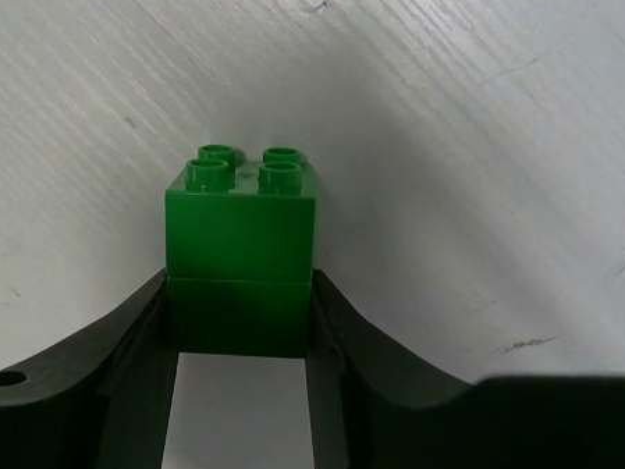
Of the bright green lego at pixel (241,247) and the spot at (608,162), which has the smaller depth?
the bright green lego at pixel (241,247)
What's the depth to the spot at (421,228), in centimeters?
~14.7 cm
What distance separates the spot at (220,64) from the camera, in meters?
~0.134 m
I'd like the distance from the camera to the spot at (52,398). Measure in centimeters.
~5.9 cm
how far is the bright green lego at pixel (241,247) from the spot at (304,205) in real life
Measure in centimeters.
~1.6 cm
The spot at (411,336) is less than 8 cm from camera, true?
no
